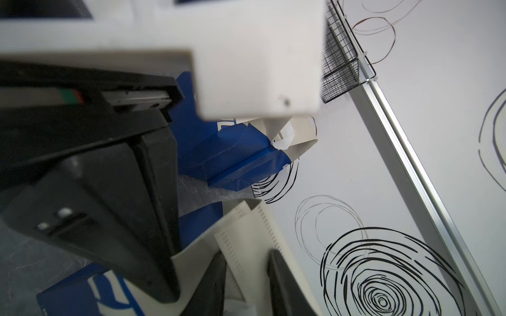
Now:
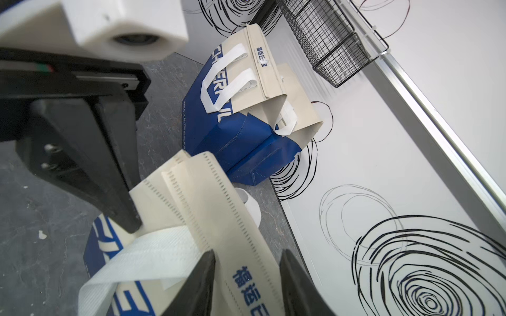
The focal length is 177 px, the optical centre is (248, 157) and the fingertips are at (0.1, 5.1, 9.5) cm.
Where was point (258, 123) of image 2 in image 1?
[257, 134]
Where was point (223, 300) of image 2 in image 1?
out of view
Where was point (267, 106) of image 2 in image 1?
[269, 119]
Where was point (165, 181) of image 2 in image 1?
[218, 243]
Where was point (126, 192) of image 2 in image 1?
[169, 259]
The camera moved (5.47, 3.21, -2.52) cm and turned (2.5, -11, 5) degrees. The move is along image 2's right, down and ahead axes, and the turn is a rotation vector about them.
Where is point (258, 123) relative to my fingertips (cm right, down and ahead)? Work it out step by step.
Same point in image 1: (257, 134)
Lens distortion: small
Without the rotation = (257, 134) rotated by (-2.5, 11, -5) degrees = (290, 139)
Shift in x = 290 - 258 = 32 px
Pixels from centre = 290 - 248 = 42 px
Depth = (focal length * move right - pixels from centre * move ahead) / shift = (177 * 5.47 - 42 * (-2.52)) / 32 = (968.19 - (-105.84)) / 32 = 1074.03 / 32 = 33.6 cm
Right of the camera ~ 1.9 cm
Down from the camera ~ -5.9 cm
Offset = (right, down, depth) - fingertips = (1.9, -5.9, 33.6) - (0.1, 5.1, 9.5) = (1.8, -11.0, 24.1) cm
Is that point where the fingertips would close? no
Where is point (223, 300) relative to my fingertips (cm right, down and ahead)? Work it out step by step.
Same point in image 1: out of view, so can't triangulate
Depth ~ 10.1 cm
Right of the camera ~ -1.4 cm
Down from the camera ~ 7.7 cm
Offset = (right, down, depth) - fingertips = (-1.4, 7.7, 10.1) - (0.1, 5.1, 9.5) = (-1.5, 2.6, 0.6) cm
Is that point where the fingertips would close? no
